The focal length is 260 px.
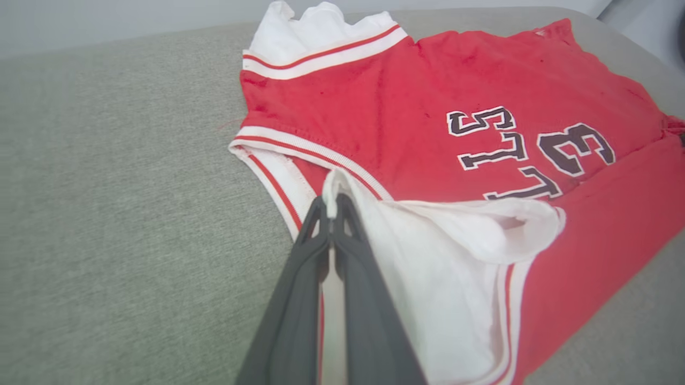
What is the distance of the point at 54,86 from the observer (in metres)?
0.195

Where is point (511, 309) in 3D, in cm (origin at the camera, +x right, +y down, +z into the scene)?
(8.9, 6.7, 13.7)

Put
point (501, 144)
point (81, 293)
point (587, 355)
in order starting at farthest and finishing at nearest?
point (501, 144) → point (587, 355) → point (81, 293)

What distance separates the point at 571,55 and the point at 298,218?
388mm

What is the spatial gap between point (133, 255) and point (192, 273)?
0.033 metres

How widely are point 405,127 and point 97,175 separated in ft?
0.674

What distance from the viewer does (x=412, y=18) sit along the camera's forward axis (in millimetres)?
319

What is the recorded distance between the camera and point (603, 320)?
0.153 metres

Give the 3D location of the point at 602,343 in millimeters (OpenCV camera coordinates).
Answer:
(154, 95, 146)

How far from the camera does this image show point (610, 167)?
0.207 m

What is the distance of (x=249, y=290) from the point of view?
0.431 feet

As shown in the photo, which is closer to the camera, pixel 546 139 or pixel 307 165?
pixel 307 165

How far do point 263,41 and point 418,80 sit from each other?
0.448 feet

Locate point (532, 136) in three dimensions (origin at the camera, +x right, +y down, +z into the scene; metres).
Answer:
(0.157, -0.039, 0.215)

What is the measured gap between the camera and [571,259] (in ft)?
0.523

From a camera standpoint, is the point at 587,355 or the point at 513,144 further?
the point at 513,144

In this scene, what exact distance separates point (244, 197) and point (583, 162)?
0.854ft

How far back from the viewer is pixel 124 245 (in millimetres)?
135

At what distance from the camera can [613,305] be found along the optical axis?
158 mm

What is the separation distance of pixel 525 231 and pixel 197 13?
0.511 m

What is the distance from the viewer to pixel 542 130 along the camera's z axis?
22.1 centimetres

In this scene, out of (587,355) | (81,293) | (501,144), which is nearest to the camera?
(81,293)

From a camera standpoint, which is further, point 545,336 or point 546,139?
point 546,139
